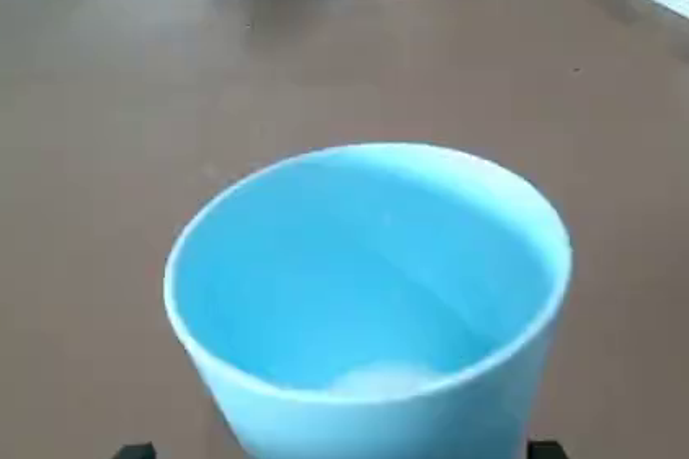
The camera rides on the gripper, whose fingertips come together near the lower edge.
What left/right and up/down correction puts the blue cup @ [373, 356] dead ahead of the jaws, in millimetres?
right: 6mm, up: 15mm
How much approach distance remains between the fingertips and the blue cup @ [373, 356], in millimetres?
26mm
